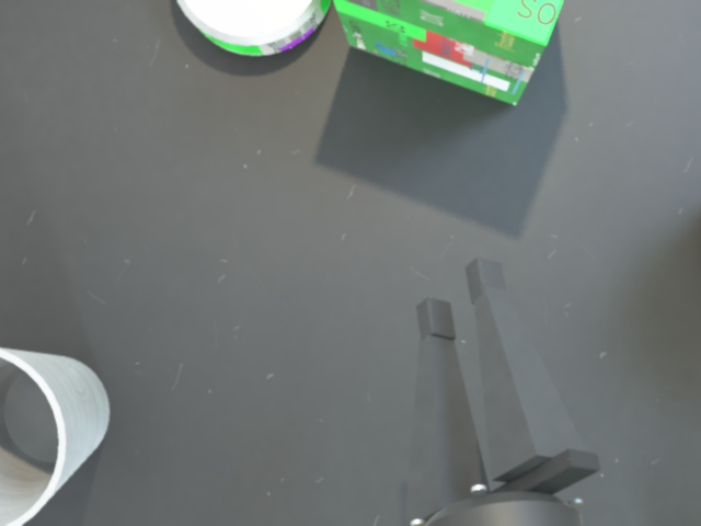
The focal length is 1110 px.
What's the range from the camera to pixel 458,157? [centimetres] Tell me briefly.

Roughly 59.9 cm.

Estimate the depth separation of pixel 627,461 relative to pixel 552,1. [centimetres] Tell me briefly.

Around 15.2 cm deeper.

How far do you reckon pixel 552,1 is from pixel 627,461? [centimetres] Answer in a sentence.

They're about 26.6 cm apart.

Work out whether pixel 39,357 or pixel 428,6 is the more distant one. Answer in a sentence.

That's pixel 39,357.

